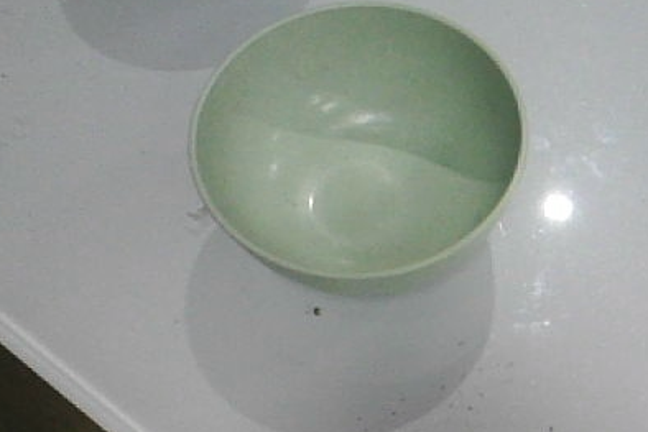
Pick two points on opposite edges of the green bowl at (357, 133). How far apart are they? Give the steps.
True size ≈ 12.8 cm
Opposite edges: (191, 142), (522, 142)
Size in pixels = 522 − 191 = 331 px
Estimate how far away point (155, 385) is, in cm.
34.2
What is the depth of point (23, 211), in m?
0.375
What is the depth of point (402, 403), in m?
0.339
